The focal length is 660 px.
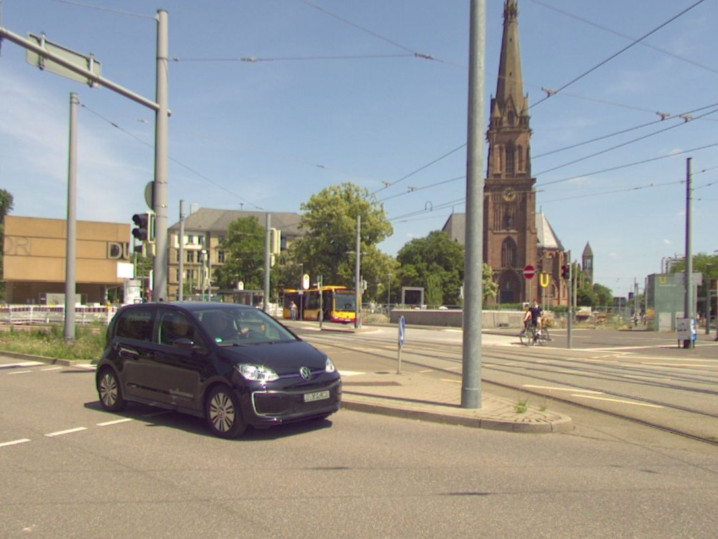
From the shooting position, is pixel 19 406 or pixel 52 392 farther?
pixel 52 392

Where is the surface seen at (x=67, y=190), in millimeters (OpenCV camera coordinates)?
(-8302, -2171, 18473)

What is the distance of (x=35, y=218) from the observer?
4919cm

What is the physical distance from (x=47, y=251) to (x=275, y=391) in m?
48.0

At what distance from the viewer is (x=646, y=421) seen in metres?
8.33

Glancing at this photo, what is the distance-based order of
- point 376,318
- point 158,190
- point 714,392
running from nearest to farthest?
point 714,392 < point 158,190 < point 376,318

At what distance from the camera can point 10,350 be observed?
53.5 ft

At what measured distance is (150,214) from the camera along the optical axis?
1331cm

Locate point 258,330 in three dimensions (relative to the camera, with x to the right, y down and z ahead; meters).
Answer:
(-1.32, 0.77, 8.56)

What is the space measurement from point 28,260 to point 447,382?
46183 mm

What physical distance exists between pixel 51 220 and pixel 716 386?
4835cm

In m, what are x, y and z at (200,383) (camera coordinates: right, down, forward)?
(-1.80, 1.26, 7.35)

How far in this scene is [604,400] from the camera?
1008 centimetres

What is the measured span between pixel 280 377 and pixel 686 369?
12.8 meters

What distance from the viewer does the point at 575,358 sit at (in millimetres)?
19762

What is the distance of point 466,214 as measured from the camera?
28.0 ft

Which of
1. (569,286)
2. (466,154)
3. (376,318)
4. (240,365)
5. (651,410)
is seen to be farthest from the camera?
(376,318)

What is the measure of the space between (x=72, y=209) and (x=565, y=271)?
56.1 feet

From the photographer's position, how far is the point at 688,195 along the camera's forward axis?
28153 mm

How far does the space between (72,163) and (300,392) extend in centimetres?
1382

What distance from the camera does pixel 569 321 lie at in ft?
81.6

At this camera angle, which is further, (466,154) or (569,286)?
(569,286)

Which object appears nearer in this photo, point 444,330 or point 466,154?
point 466,154
